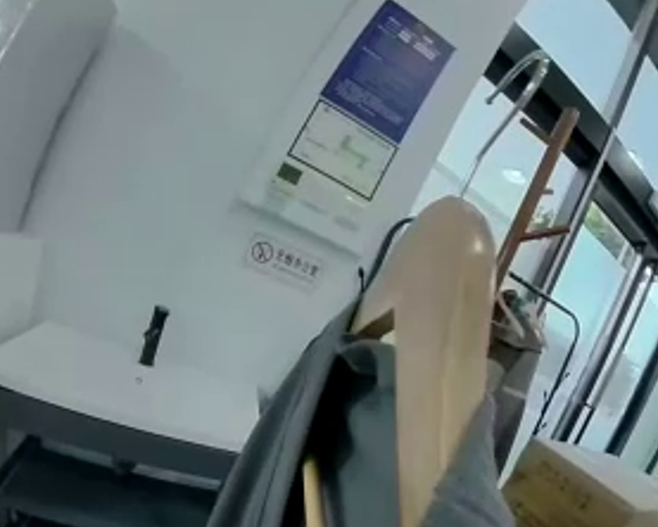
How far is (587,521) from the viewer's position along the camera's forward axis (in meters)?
0.52

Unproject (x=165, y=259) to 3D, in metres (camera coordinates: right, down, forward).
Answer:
(-0.490, -0.027, 1.133)

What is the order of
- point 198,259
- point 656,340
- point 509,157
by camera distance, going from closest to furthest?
point 198,259, point 509,157, point 656,340

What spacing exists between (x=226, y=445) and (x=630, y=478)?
3.840 feet

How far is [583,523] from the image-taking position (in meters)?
0.53

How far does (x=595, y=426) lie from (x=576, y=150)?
78.30 inches

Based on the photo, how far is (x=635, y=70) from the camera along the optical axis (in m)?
1.80

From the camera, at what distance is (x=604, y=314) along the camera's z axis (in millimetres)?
1946

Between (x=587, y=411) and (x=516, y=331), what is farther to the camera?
(x=587, y=411)

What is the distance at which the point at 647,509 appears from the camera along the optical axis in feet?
1.50

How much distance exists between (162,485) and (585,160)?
2.54m

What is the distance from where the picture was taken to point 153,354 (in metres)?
1.08

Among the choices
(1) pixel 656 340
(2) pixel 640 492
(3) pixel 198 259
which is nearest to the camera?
(2) pixel 640 492

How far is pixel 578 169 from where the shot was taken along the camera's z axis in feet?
6.01

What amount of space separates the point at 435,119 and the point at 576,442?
90.49 inches

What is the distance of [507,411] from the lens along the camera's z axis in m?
1.10

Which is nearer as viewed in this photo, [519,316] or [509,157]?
[519,316]

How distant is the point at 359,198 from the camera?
1.23 m

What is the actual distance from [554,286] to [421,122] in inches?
49.27

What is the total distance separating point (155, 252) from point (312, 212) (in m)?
0.48

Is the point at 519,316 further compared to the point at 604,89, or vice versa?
the point at 604,89

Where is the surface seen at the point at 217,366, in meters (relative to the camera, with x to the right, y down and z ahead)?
(-0.376, 0.318, 1.186)

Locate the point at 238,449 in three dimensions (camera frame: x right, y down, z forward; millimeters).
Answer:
(-237, 421, 801)
